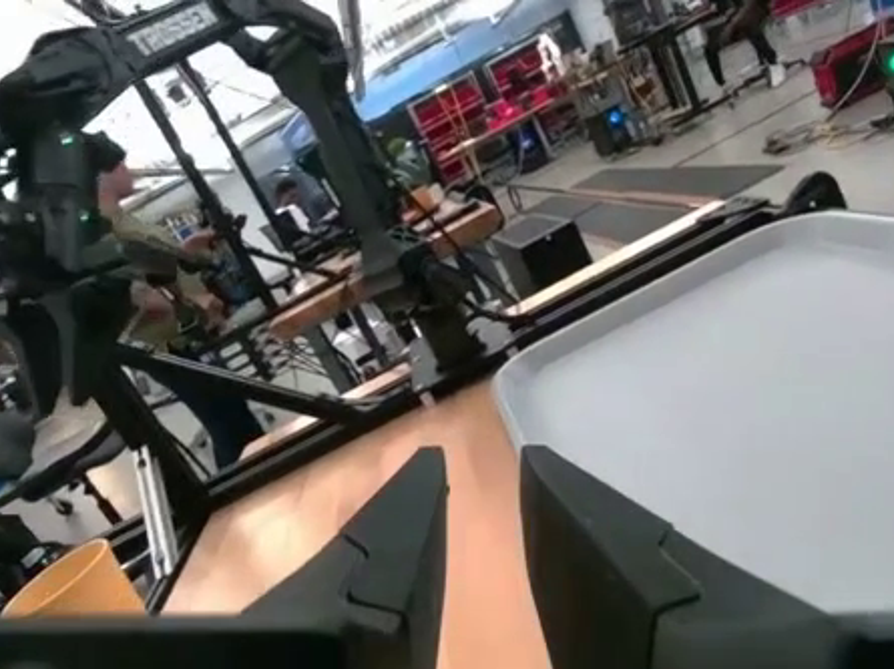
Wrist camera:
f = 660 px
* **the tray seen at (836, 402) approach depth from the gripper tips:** 260 millimetres
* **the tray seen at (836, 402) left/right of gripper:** Right
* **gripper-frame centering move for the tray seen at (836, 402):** Right: 231 millimetres and down: 104 millimetres
